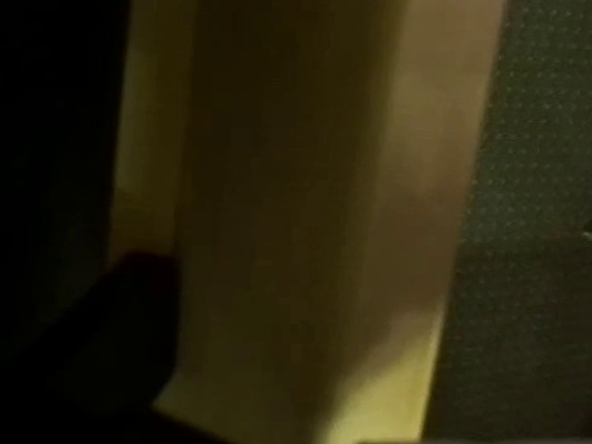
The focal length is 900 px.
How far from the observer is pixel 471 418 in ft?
4.24

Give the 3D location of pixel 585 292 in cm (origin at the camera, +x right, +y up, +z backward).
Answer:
(40.7, -9.8, -132.8)

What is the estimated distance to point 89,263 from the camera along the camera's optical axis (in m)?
0.16

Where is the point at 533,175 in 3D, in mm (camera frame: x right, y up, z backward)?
(304, 62, -1188)

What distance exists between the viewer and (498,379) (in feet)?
4.24

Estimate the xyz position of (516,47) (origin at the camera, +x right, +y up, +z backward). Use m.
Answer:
(0.263, 0.212, -1.095)

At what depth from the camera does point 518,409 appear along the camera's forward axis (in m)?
1.34

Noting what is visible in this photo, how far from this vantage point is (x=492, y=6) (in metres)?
0.12

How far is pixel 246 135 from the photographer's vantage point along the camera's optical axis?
0.419 feet

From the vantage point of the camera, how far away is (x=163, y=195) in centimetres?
14.0

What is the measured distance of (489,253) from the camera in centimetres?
119.6

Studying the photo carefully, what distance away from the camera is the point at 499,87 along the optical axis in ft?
3.61
